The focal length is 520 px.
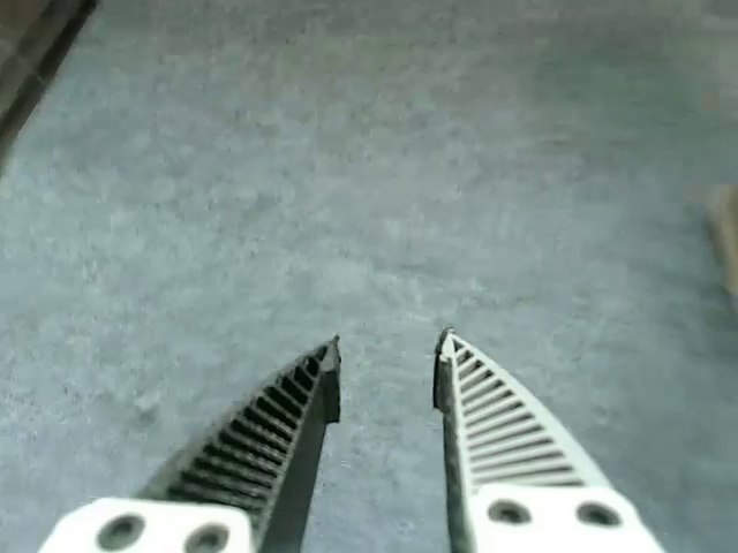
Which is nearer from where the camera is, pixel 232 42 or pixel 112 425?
pixel 112 425

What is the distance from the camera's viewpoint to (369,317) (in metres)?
0.318

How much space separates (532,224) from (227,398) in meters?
0.213

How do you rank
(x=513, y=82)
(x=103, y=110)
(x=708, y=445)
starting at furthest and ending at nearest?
(x=103, y=110) > (x=513, y=82) > (x=708, y=445)

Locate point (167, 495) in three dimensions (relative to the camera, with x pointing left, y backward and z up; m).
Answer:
(0.031, -0.082, -0.035)

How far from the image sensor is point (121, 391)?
0.331 meters

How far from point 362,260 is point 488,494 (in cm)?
26.0

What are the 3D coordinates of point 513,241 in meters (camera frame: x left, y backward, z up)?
(-0.090, -0.319, 0.020)

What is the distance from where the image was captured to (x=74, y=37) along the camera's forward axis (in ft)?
1.674

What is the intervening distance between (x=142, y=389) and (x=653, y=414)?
11.50 inches

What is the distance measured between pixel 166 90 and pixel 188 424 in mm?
287

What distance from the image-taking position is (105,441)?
0.318m

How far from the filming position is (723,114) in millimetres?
325

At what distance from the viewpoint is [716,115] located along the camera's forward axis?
326 millimetres

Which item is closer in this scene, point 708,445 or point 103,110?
point 708,445

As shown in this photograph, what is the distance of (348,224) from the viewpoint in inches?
13.75

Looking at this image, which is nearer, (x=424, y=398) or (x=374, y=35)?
(x=424, y=398)

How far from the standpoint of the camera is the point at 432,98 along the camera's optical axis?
1.249 feet

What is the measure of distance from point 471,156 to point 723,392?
0.198 m

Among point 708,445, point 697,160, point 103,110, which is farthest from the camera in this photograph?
point 103,110

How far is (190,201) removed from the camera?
1.272 ft

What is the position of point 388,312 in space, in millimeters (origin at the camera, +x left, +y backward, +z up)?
(-13, -316, -24)

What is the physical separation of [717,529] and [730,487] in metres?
0.020
